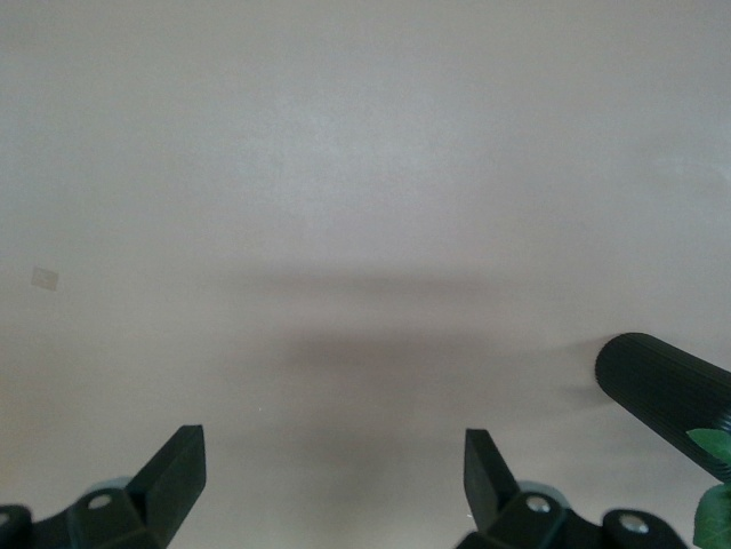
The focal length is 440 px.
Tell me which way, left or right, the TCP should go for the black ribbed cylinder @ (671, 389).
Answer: right
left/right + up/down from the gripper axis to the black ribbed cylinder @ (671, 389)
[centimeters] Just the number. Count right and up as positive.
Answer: 32.7, -9.0
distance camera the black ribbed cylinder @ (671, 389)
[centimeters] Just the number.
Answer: 45.3
